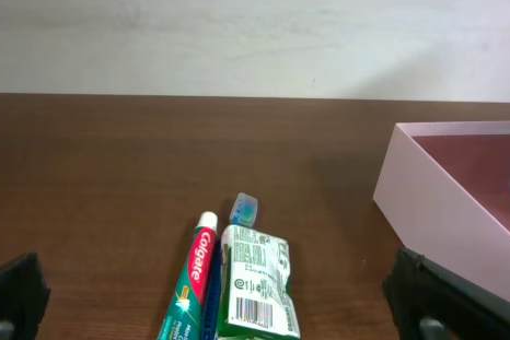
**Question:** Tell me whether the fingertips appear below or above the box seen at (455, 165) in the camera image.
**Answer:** below

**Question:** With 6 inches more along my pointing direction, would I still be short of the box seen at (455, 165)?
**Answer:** yes

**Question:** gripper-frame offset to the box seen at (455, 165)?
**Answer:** right: 246 millimetres, down: 109 millimetres and forward: 250 millimetres

